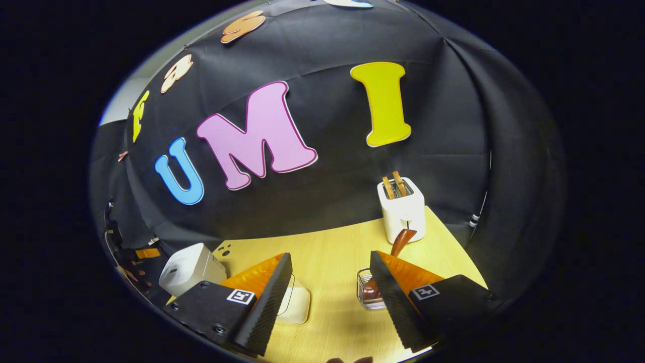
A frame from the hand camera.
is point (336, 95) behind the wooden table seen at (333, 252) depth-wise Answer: No.
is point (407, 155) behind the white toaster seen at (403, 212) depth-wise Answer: Yes.
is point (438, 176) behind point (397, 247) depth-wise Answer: Yes.
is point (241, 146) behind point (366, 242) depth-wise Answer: No.
